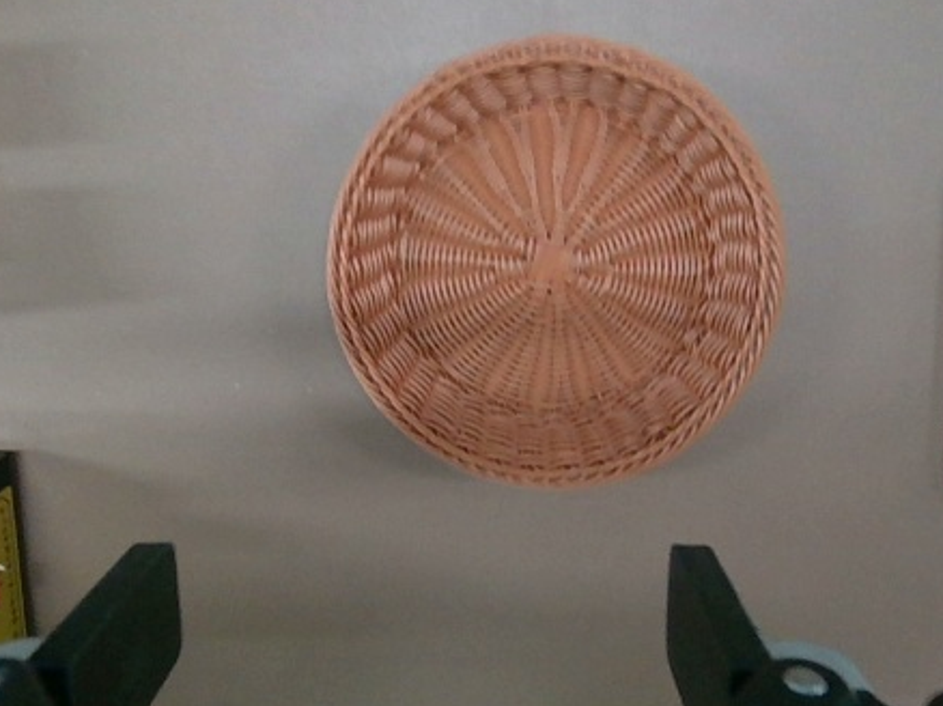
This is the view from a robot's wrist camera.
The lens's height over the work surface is 0.590 m.
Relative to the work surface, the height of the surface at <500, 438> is 0.035 m.
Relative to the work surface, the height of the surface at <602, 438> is 0.033 m.
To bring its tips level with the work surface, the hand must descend 0.437 m.
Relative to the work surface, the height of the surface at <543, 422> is 0.022 m.
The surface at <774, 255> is 0.056 m above the work surface.
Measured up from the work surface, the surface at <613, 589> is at 0.000 m.
